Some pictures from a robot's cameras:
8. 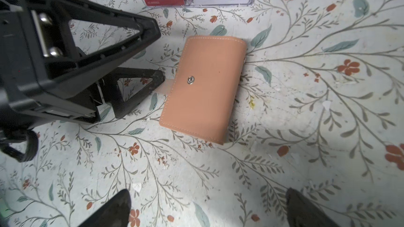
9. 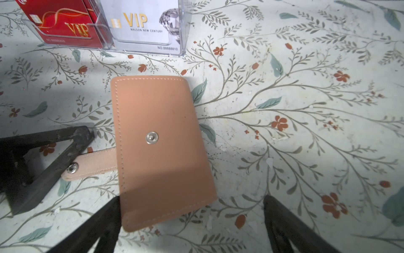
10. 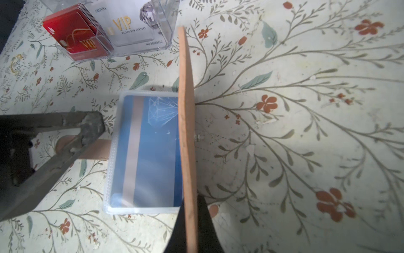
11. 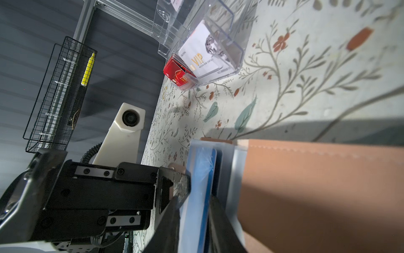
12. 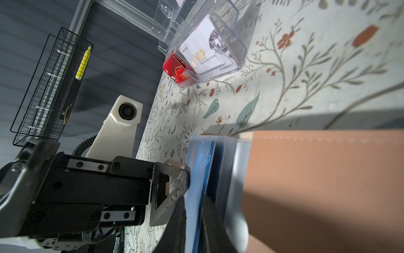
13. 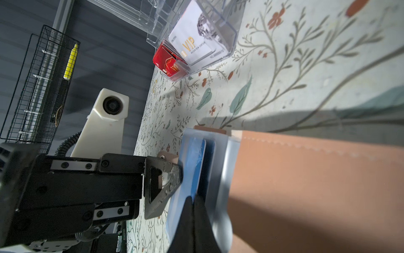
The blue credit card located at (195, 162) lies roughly 2.8 cm from the fingertips.
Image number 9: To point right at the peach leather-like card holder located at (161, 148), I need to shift 2.3 cm left and 2.4 cm up.
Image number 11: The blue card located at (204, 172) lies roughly 2.4 cm from the fingertips.
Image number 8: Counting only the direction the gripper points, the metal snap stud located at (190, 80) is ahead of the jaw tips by 10.2 cm.
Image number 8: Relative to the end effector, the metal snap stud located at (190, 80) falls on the left.
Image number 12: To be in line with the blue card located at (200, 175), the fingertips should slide 0.6 cm right.
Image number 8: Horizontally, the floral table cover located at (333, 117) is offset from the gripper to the right.
